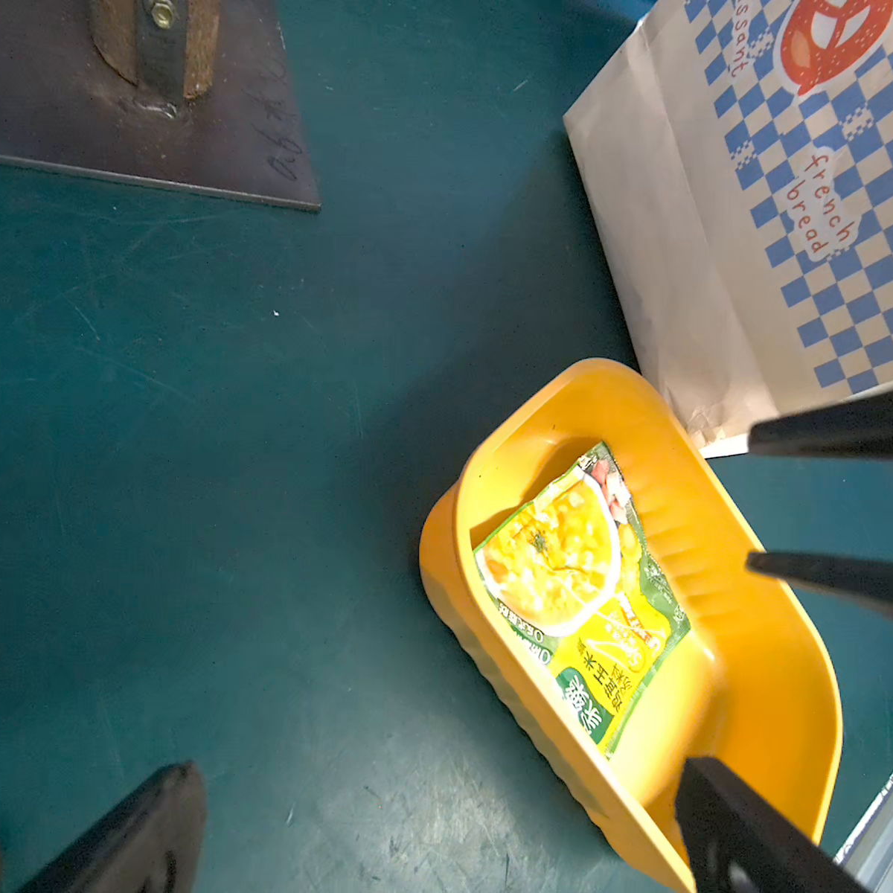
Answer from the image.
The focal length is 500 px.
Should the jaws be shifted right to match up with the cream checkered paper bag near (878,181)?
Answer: Yes
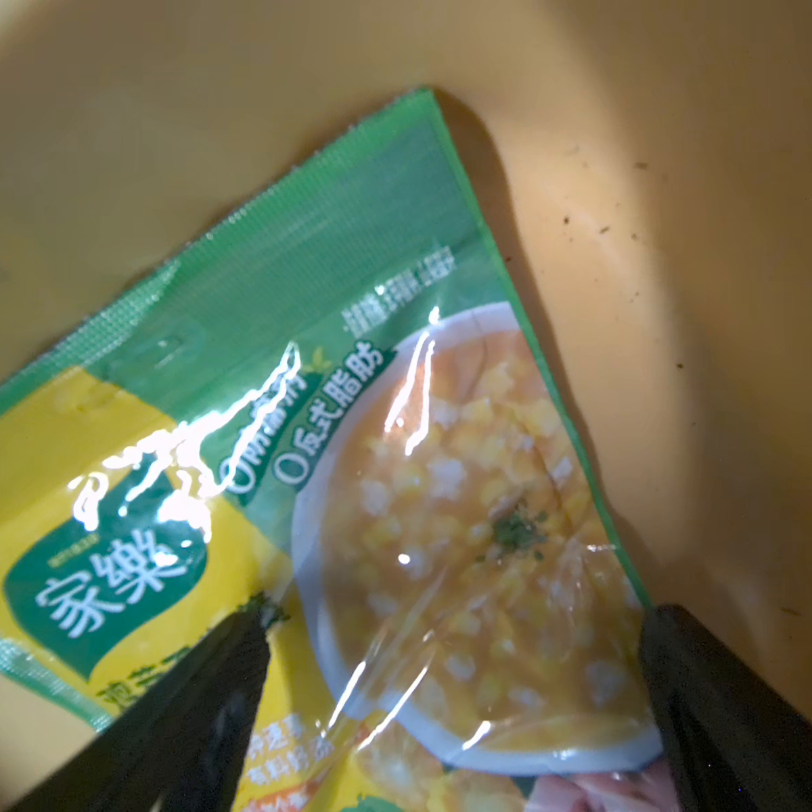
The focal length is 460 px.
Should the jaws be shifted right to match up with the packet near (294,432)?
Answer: No
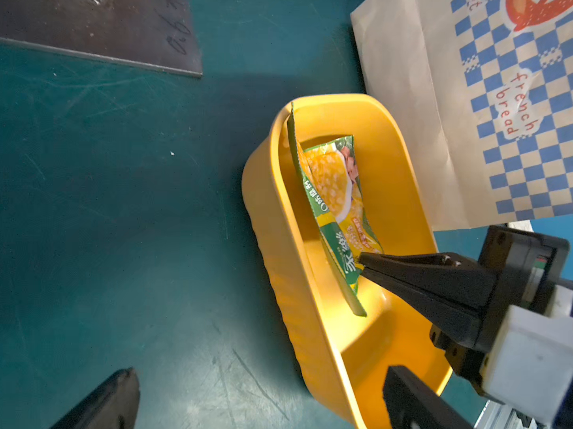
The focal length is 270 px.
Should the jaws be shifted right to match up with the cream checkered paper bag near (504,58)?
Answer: Yes
